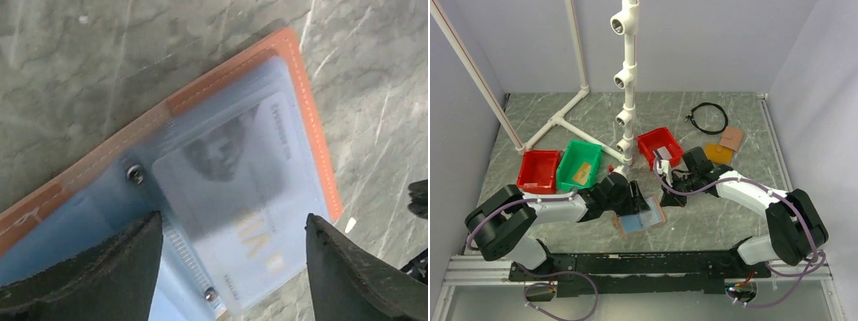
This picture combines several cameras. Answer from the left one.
Input: How far the fingers are from the grey-white card at (237, 193) (cm)? Reply in plain English.
Output: The distance separating the grey-white card at (237, 193) from the fingertips is 1.2 cm.
